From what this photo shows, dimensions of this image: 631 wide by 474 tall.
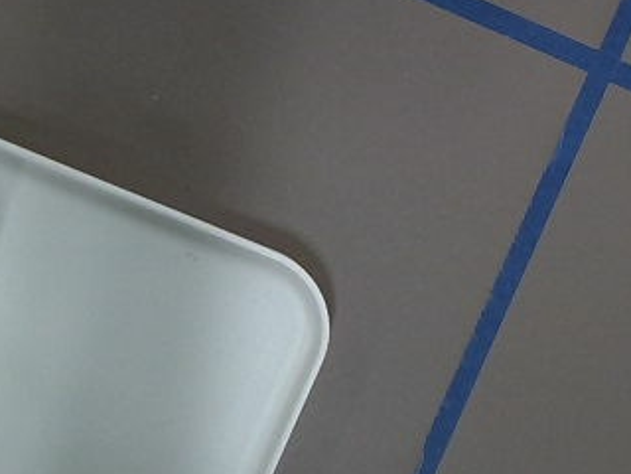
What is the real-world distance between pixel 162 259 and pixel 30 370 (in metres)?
0.071

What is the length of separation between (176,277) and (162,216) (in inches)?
1.03

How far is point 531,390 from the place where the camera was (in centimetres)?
40.0

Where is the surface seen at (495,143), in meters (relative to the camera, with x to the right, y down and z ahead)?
(0.076, -0.039, 0.378)

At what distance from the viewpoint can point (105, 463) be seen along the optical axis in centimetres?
40.3

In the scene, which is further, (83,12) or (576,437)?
(576,437)

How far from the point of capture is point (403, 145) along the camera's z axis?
0.379 m

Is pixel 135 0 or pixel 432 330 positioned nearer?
pixel 135 0

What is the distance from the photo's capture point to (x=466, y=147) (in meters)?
0.379

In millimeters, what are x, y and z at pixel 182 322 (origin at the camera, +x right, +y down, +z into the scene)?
(-55, 35, 391)

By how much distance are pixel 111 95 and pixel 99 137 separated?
0.058ft

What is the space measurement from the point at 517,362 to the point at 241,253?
0.128m

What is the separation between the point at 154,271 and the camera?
1.270 feet

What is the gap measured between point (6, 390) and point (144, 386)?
0.056 m

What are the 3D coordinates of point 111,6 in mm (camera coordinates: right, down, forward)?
(-82, -93, 369)

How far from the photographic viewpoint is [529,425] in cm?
40.3

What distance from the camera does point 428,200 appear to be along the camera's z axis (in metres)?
0.383

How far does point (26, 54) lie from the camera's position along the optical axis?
373 mm

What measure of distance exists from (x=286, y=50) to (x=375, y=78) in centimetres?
3.8

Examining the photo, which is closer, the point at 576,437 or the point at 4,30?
the point at 4,30

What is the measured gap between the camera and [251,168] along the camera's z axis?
15.02 inches
